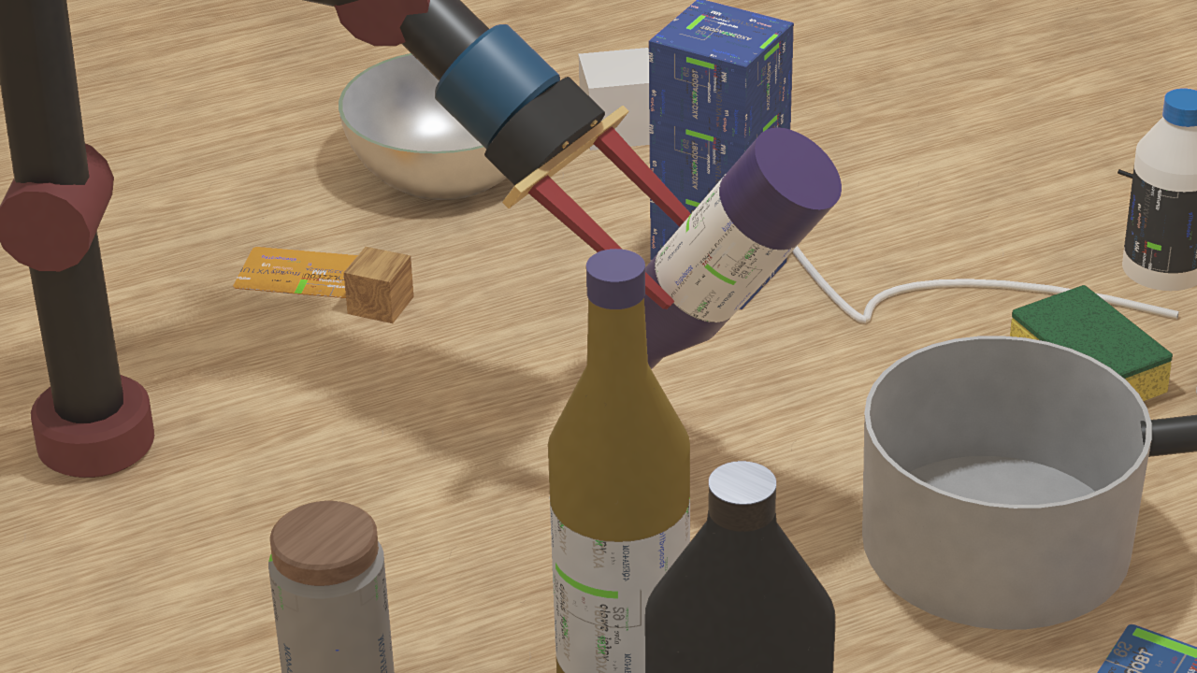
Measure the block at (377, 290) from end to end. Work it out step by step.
True span ≈ 4.9 cm
Endpoints: (372, 319), (385, 250)
Span in pixels = sqrt((385 - 372)^2 + (319 - 250)^2) = 70 px
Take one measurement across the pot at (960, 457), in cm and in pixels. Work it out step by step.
True span ≈ 18.1 cm
Endpoints: (866, 405), (1132, 553)
Span in pixels = sqrt((1132 - 866)^2 + (553 - 405)^2) = 304 px
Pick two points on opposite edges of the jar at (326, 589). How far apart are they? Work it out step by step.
True span ≈ 6.1 cm
Endpoints: (272, 594), (385, 584)
Span in pixels = sqrt((385 - 272)^2 + (594 - 584)^2) = 113 px
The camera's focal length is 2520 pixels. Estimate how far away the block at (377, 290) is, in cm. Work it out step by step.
Distance = focal length * true span / span in pixels = 2520 * 4.9 / 70 = 176.4 cm
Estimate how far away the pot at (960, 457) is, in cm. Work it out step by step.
Distance = focal length * true span / span in pixels = 2520 * 18.1 / 304 = 150.0 cm
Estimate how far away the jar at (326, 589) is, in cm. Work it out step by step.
Distance = focal length * true span / span in pixels = 2520 * 6.1 / 113 = 136.0 cm
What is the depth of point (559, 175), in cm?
191.8
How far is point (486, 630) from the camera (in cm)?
150.0
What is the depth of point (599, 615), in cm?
136.4
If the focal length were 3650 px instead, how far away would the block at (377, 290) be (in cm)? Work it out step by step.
Distance = focal length * true span / span in pixels = 3650 * 4.9 / 70 = 255.5 cm
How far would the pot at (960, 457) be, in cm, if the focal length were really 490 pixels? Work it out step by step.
Distance = focal length * true span / span in pixels = 490 * 18.1 / 304 = 29.2 cm
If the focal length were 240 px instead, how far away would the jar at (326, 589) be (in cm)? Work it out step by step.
Distance = focal length * true span / span in pixels = 240 * 6.1 / 113 = 13.0 cm
